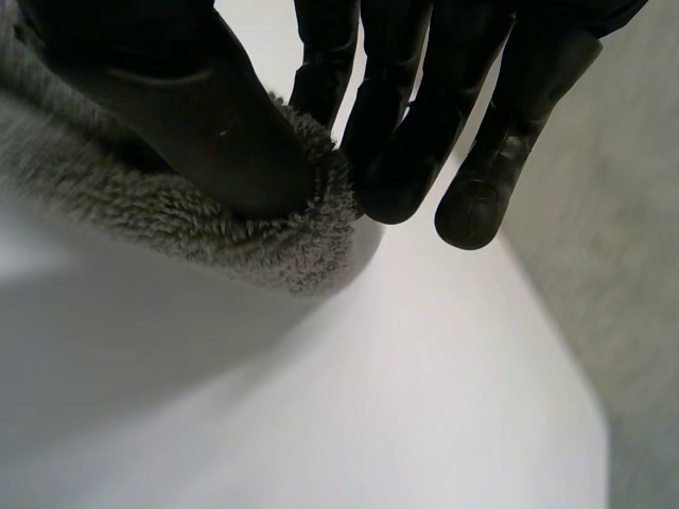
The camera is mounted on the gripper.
Of the two, the spot at pixel (628,467) and the spot at pixel (184,439), which is closest to the camera?
A: the spot at pixel (628,467)
B: the spot at pixel (184,439)
Answer:
B
Is the spot at pixel (486,432) nearer the camera than the spot at pixel (586,130) is?
A: No
B: Yes
Answer:
B
What's the distance to the spot at pixel (606,484) from the camera position?
A: 48.5 cm
B: 33.0 cm
C: 22.5 cm
D: 15.3 cm
Answer:
A
Does the spot at pixel (592,471) sit beyond the 20 cm mark from the camera?
A: No
B: Yes
Answer:
B
I'm checking: the spot at pixel (663,263) further than 71 cm from the camera?
A: No
B: Yes
Answer:
A
